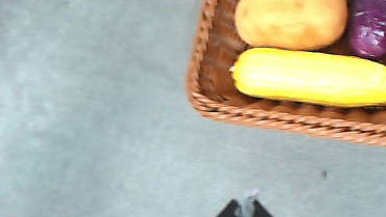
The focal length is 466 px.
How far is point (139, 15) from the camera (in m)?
0.477
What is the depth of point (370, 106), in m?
0.364
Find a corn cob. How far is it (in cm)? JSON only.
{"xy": [317, 79], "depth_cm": 34.9}
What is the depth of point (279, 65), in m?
0.359
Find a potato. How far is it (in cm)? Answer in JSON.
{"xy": [289, 12], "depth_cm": 34.8}
